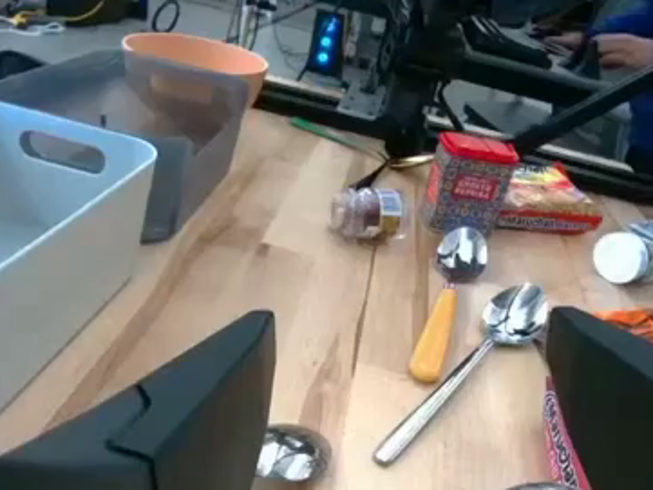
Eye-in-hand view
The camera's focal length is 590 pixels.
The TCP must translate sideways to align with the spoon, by 4 cm to the left.
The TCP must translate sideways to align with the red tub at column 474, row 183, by 9 cm to the right.
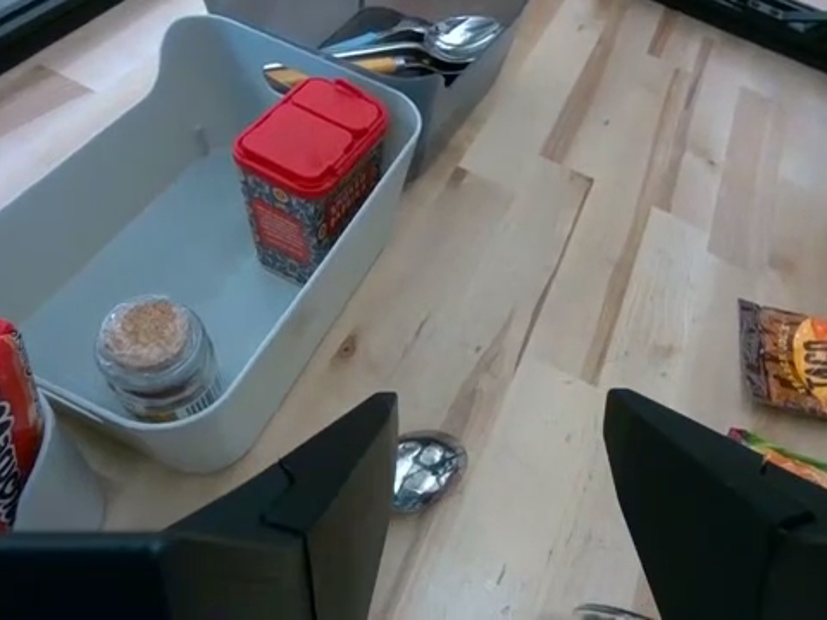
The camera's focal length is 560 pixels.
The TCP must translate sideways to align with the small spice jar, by 12 cm to the left.
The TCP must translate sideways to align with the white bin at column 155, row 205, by 18 cm to the left.
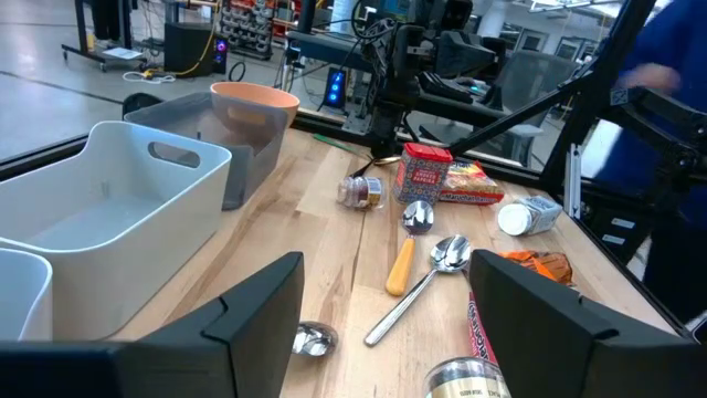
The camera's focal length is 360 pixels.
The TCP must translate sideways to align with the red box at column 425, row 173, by 9 cm to the right.
